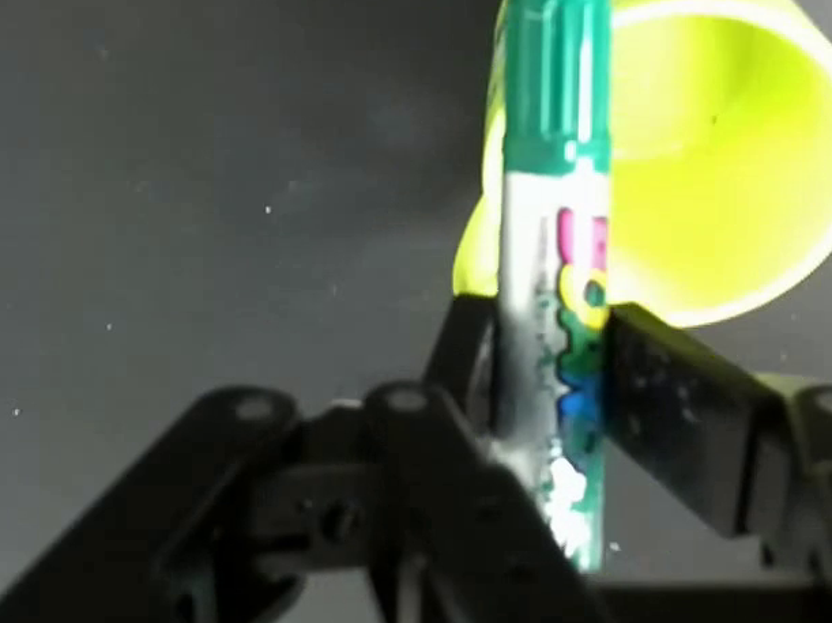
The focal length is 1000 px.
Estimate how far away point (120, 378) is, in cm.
41.2
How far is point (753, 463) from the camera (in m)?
0.105
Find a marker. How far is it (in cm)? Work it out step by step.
Pixel: (557, 8)
Opposite edges: (500, 255), (605, 257)
Span in pixels = √((605 − 500)² + (257 − 255)²) = 105 px
True span ≈ 1.6 cm
Depth = focal length × true span ÷ span in pixels = 1000 × 1.6 ÷ 105 = 15.2 cm
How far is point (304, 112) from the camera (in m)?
0.339
